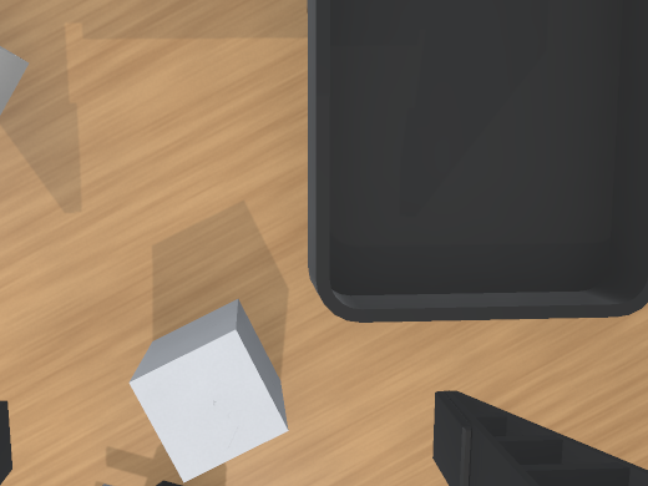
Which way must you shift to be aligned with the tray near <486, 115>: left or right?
That's right.
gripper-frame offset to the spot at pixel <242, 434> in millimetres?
Should be 3 millimetres to the right, 14 millimetres down and 21 millimetres forward.
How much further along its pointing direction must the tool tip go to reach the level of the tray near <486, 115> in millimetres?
About 54 millimetres, forward only.
